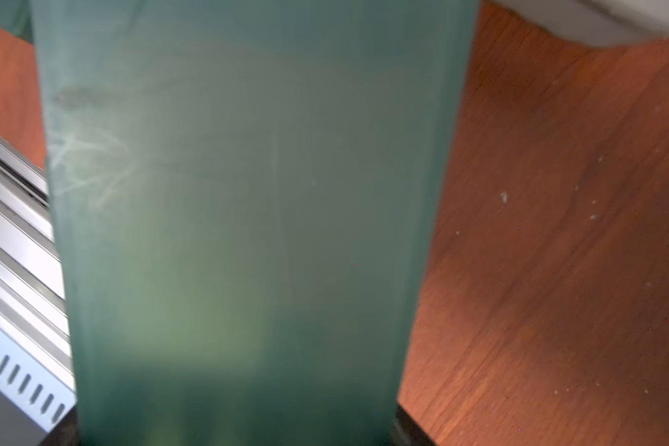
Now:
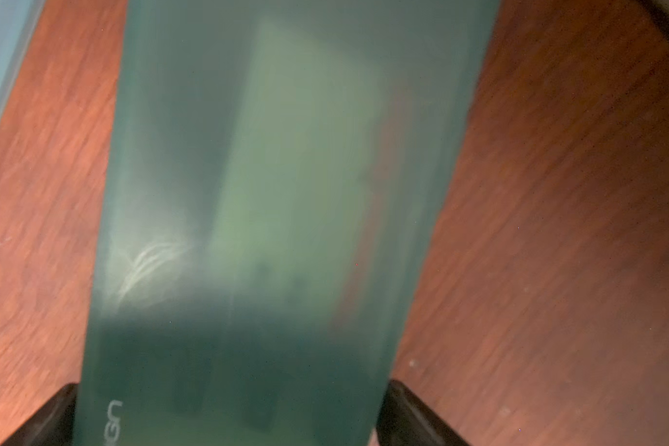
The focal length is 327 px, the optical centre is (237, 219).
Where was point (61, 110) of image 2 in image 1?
out of view
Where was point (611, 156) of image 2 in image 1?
out of view
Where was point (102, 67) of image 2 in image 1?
out of view
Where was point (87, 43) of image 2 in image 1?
out of view
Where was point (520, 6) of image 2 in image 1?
out of view
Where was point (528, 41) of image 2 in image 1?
out of view
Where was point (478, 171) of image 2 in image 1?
out of view
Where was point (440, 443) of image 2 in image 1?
on the gripper
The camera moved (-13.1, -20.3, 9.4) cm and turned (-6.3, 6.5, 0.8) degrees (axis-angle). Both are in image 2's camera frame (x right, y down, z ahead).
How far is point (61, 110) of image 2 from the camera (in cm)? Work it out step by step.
In image 1: out of view, so can't triangulate
Estimated depth ≈ 8.9 cm
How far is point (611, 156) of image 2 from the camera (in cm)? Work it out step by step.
In image 1: out of view, so can't triangulate
Estimated depth ≈ 8.8 cm
